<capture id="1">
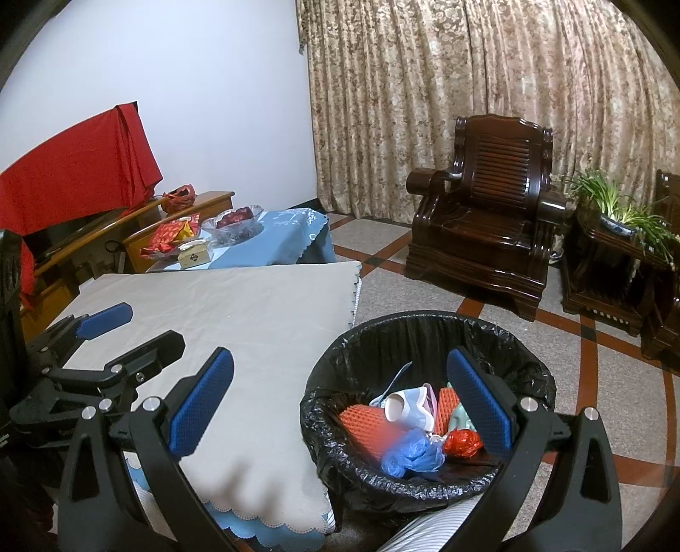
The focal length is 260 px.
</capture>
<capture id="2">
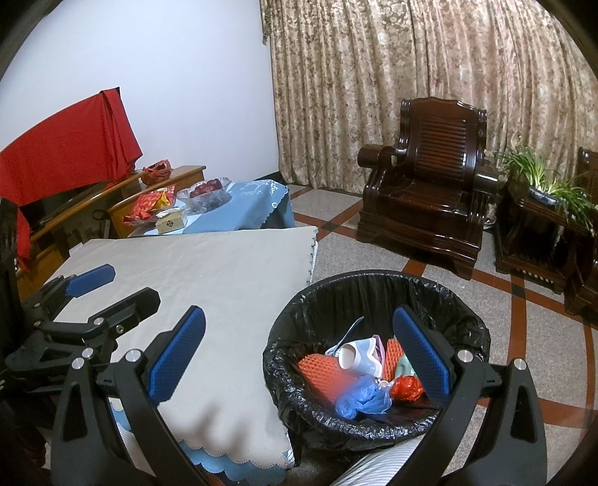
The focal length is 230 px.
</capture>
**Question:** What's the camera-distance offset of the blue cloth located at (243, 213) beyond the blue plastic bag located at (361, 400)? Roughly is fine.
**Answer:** 0.58 meters

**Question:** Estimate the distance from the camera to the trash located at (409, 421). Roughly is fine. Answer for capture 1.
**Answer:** 0.35 meters

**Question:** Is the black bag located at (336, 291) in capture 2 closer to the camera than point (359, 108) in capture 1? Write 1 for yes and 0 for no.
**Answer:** 1

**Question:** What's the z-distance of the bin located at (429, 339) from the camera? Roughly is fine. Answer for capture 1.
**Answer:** 0.44 meters

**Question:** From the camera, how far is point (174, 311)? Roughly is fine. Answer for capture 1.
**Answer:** 0.59 meters

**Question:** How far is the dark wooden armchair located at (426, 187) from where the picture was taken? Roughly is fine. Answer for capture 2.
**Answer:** 1.37 meters

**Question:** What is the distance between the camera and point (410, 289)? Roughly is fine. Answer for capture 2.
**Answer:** 0.41 meters

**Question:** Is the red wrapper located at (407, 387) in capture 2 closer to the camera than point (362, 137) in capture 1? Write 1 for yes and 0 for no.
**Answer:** 1

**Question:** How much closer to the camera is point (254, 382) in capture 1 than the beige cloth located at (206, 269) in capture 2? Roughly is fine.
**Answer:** 0.18 meters

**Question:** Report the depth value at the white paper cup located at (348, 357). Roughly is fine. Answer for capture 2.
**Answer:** 0.37 meters

